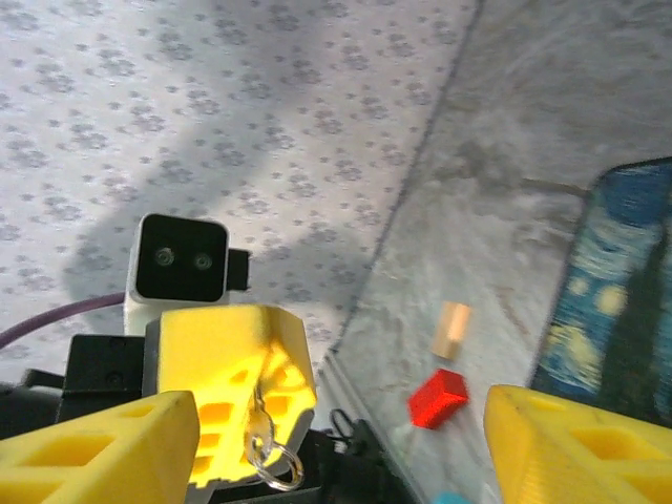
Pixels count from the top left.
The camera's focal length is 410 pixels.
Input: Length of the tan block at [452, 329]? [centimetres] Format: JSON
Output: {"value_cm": 6.0}
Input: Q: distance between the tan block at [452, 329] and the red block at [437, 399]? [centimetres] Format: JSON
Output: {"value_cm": 7.8}
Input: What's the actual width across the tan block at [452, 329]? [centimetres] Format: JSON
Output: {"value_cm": 3.3}
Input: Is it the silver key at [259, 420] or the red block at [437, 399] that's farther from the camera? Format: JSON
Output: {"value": "red block"}
